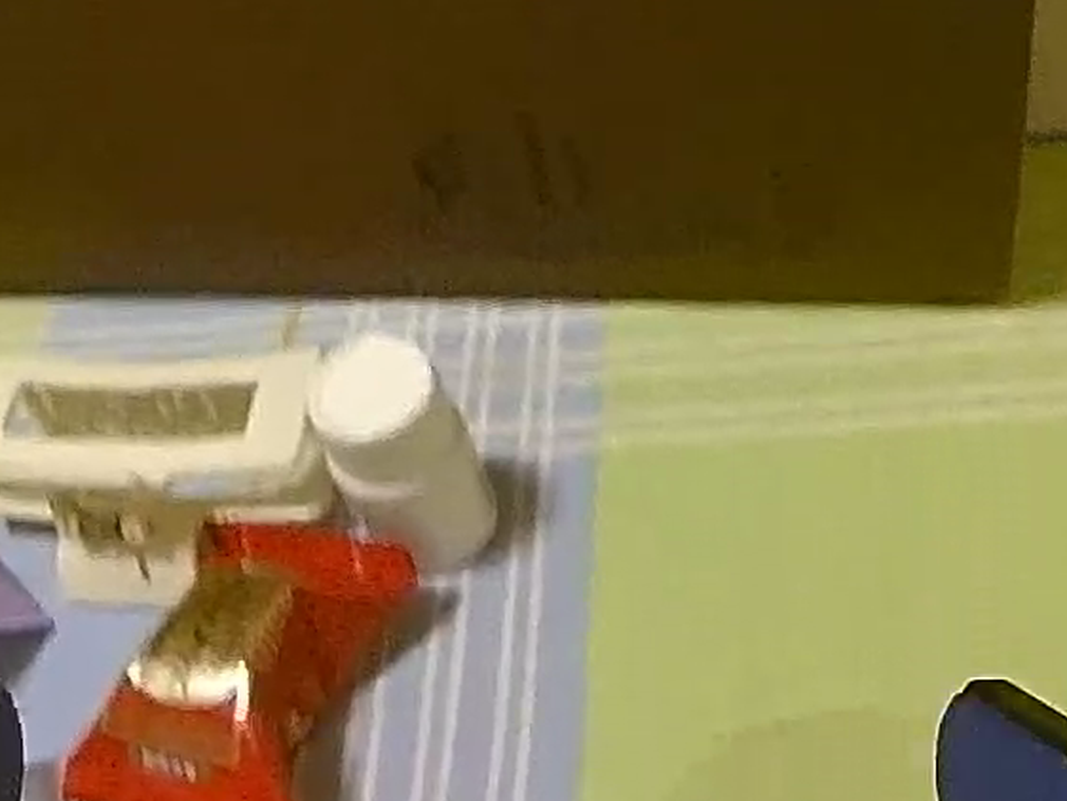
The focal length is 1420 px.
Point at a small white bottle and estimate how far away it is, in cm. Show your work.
Pixel: (393, 439)
Endpoints: (338, 487), (463, 424)
Apparent span = √((463 - 338)² + (487 - 424)²) = 140 px
Real span ≈ 2.6 cm
Distance from the camera = focal length · real span / apparent span = 1420 · 2.6 / 140 = 26.4 cm
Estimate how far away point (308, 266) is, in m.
0.328
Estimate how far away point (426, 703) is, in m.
0.269
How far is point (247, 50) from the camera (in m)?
0.270
